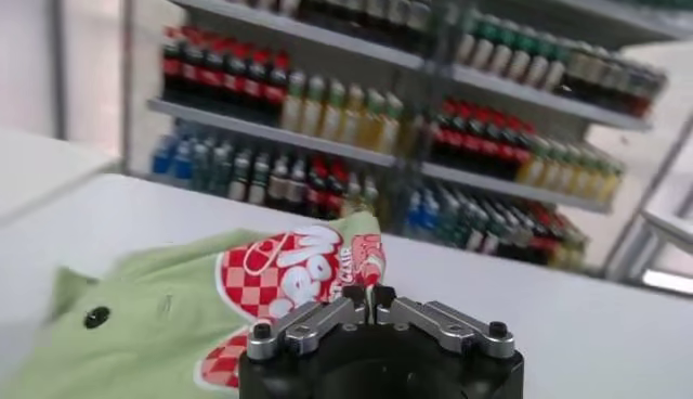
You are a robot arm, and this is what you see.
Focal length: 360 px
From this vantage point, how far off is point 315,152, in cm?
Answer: 153 centimeters
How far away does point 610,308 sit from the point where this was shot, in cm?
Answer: 55 centimeters
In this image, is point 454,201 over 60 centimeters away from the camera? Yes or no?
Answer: yes
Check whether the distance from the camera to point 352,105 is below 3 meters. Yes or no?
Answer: yes
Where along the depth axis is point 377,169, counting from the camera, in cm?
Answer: 155 centimeters
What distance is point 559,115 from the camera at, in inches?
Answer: 67 inches
